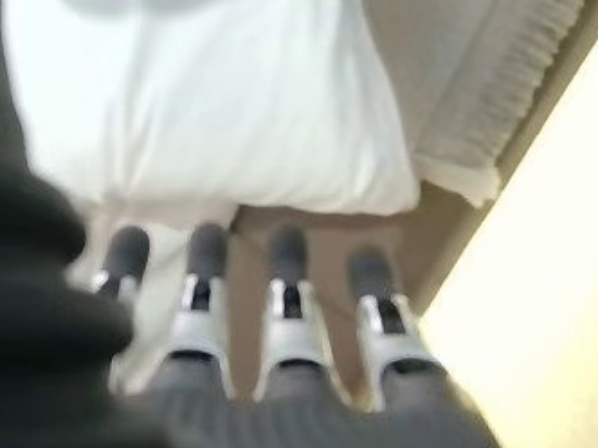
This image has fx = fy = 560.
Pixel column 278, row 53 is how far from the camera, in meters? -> roughly 0.317 meters
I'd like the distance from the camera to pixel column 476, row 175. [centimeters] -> roughly 42.0 centimeters
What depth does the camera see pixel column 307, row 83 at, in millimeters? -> roughly 323 millimeters
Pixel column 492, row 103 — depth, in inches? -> roughly 16.2 inches
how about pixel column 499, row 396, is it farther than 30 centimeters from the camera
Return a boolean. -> true
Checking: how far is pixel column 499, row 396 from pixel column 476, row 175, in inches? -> roughly 10.7 inches
